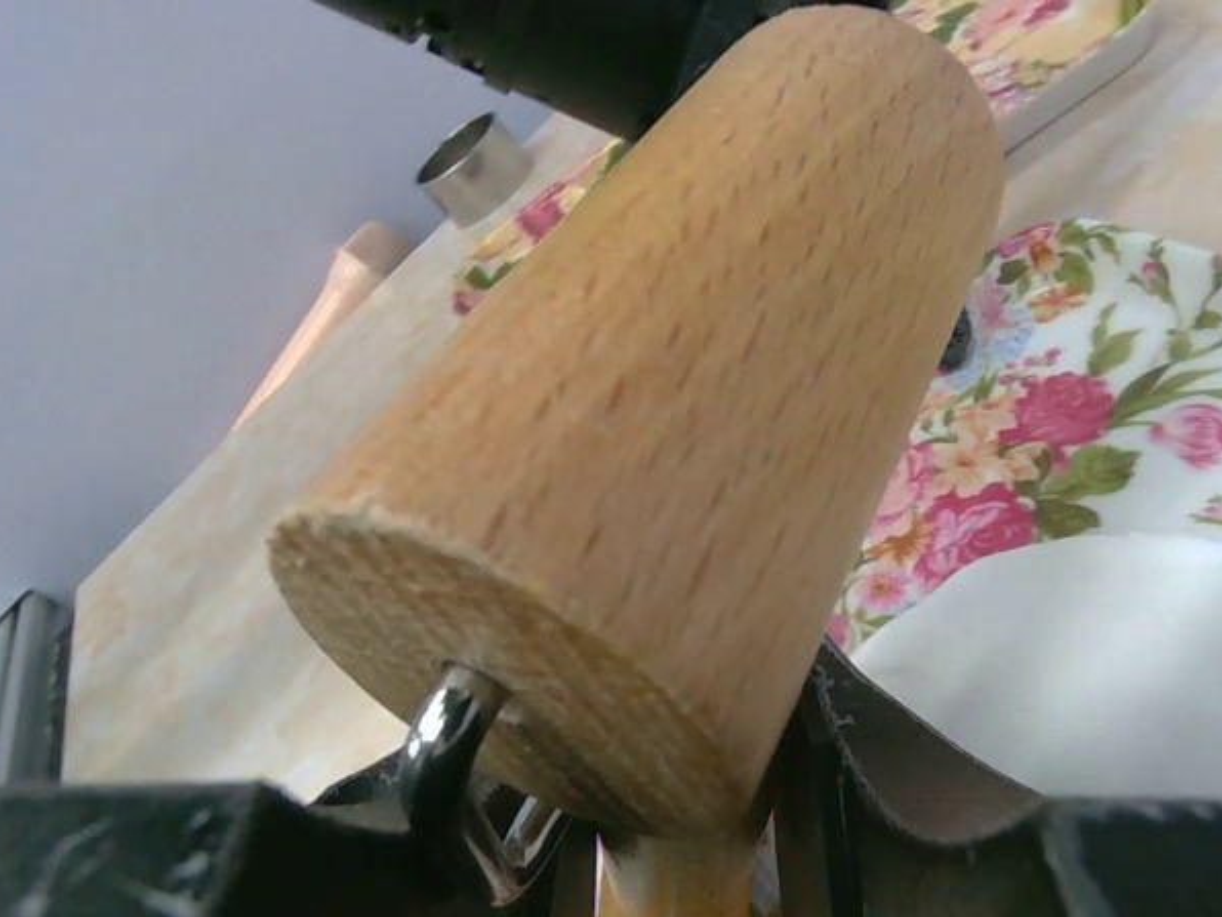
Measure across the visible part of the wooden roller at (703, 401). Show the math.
Actual size ≈ 4.8 cm
Endpoints: (479, 306), (885, 479)
Size in pixels = √((885 − 479)² + (479 − 306)²) = 441 px
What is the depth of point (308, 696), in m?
0.334
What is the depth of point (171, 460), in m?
0.622
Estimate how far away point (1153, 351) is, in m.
0.217
